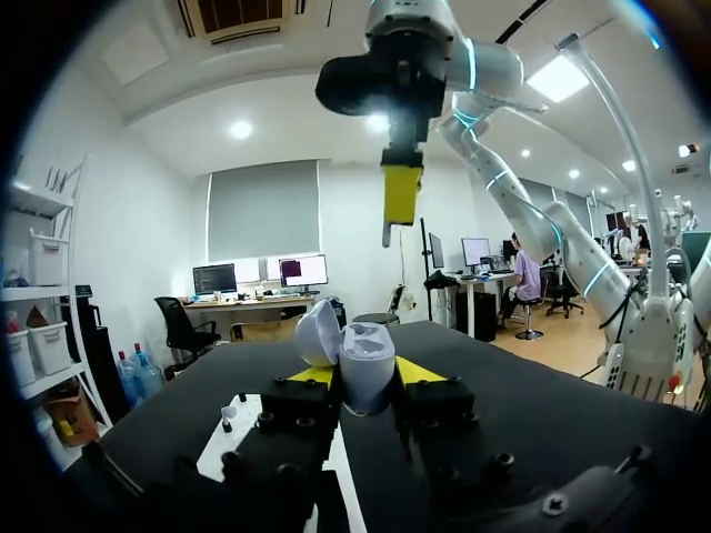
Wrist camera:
### Work out how far the lavender plastic earbud case located at (354, 364) is from pixel (382, 80). In cm, please.
18.5 centimeters

### Quick one: depth of pixel (400, 347) (cm)?
51.6 centimeters

### What's the depth of the lavender plastic earbud case located at (354, 364) in this frame (cm)?
10.1 centimeters

### Please identify which of pixel (420, 358) and pixel (382, 80) is nearest the camera.
Pixel (382, 80)

